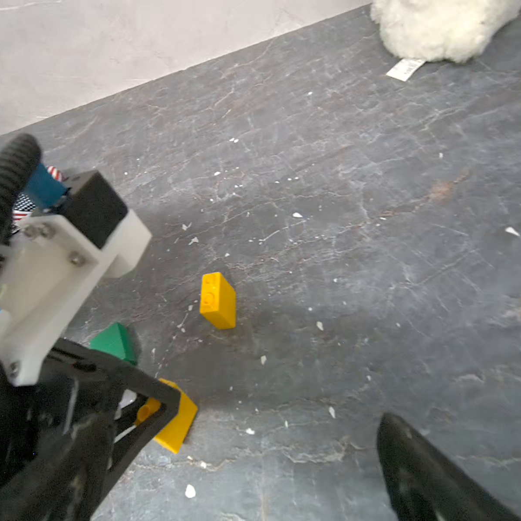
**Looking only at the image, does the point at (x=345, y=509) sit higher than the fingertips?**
No

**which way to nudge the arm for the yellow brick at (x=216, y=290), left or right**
Left

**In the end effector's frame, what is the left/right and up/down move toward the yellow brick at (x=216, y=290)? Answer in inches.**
1.0 inches to the left / 1.3 inches down

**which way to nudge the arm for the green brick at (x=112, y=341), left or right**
Left

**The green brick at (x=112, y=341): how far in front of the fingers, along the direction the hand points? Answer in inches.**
5.7 inches

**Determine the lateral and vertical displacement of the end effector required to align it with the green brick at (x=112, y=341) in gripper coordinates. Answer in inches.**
4.9 inches to the left / 3.6 inches down

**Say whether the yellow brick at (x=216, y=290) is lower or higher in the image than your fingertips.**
Higher

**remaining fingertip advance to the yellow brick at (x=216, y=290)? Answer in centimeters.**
13.2 centimeters

